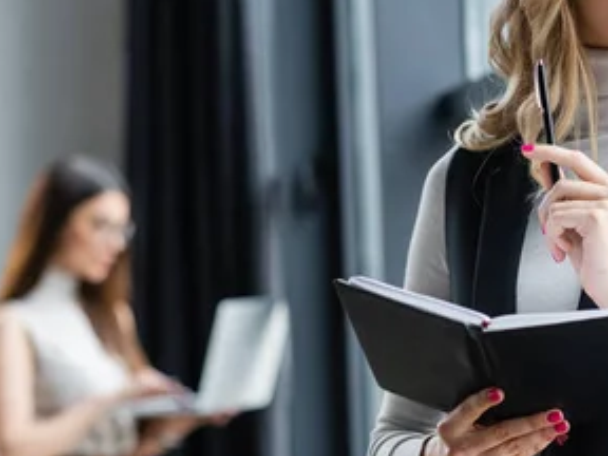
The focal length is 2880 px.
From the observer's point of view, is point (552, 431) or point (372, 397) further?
point (372, 397)

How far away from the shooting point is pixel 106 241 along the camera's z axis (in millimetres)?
7086

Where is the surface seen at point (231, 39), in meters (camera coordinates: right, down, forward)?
(-0.18, -0.46, 7.04)

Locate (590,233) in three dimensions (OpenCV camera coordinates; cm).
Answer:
(18, 0, 184)

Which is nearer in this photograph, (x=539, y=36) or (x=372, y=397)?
(x=539, y=36)

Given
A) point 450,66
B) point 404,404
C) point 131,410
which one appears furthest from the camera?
point 131,410

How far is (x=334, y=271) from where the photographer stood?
7.28m

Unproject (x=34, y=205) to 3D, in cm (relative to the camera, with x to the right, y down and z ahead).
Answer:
(-67, -6, 714)

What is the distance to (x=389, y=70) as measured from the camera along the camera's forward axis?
15.8 ft

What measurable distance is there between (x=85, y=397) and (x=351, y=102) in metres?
1.01

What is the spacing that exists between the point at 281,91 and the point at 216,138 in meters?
0.21

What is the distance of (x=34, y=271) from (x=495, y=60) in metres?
4.87

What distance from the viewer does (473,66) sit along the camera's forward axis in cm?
498

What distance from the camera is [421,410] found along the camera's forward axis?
2.38 meters

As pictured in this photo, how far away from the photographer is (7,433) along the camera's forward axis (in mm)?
6600

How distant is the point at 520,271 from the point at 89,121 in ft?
23.6

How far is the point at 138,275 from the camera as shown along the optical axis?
8.15 metres

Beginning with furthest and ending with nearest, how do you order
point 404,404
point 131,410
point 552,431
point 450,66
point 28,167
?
1. point 28,167
2. point 131,410
3. point 450,66
4. point 404,404
5. point 552,431

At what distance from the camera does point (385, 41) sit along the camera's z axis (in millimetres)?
4803

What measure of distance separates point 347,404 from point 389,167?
2563mm

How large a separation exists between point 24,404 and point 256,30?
1232 millimetres

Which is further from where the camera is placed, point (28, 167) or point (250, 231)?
point (28, 167)

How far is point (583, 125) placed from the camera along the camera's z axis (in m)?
2.11
